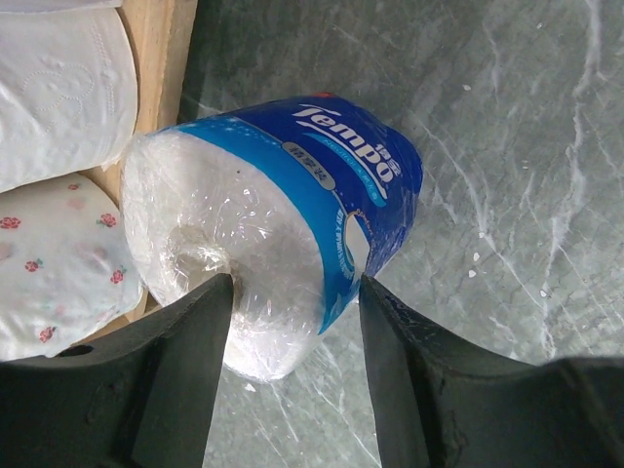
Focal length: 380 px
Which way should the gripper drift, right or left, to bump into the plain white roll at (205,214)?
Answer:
left
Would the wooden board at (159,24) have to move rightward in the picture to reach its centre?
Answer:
yes
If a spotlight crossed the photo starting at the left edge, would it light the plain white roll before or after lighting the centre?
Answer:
before
